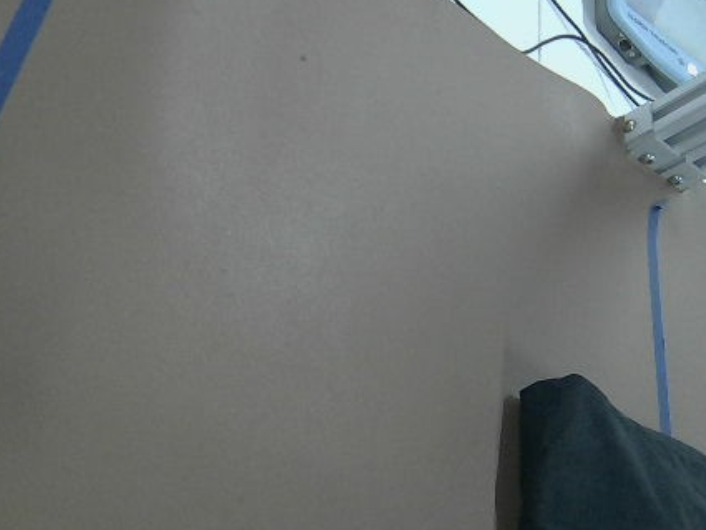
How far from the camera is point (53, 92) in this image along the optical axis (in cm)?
29.6

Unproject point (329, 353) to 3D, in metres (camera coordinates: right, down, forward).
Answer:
(-0.010, 0.038, 0.331)

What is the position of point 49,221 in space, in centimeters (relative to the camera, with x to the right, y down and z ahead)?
(-11.0, -1.6, 27.5)

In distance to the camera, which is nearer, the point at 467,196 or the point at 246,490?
the point at 246,490

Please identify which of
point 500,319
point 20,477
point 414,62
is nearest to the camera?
point 20,477

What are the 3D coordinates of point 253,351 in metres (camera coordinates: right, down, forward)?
(-0.040, 0.035, 0.308)

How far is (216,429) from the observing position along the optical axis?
285mm

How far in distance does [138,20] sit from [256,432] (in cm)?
18.5

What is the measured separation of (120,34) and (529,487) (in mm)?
271

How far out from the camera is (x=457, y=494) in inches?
13.59

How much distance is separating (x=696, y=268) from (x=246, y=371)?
0.379 meters

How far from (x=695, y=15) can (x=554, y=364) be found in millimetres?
705

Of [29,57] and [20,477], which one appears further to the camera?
[29,57]

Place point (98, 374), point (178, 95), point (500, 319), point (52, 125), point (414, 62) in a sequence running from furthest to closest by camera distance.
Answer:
point (414, 62)
point (500, 319)
point (178, 95)
point (52, 125)
point (98, 374)

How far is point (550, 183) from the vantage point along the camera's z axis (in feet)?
1.587

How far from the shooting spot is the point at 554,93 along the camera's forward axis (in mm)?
526

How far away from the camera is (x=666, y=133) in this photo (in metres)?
0.530

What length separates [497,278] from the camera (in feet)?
1.374

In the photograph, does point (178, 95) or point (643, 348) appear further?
point (643, 348)

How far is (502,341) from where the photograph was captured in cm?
40.3

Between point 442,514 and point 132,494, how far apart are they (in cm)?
14.2

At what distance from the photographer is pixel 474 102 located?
0.468 m

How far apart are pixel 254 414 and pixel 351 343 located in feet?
0.203
